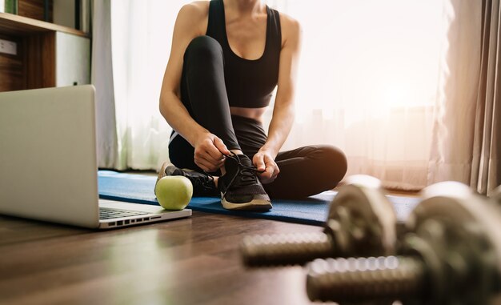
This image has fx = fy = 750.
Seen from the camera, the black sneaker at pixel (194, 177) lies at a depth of 1.88 meters.
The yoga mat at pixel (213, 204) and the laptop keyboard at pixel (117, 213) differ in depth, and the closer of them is the laptop keyboard.
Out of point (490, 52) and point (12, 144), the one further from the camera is point (490, 52).
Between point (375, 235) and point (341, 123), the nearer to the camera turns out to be point (375, 235).
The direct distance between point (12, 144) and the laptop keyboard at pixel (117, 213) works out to 0.24 meters.
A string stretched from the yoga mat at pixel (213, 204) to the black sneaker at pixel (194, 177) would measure 0.19 meters.
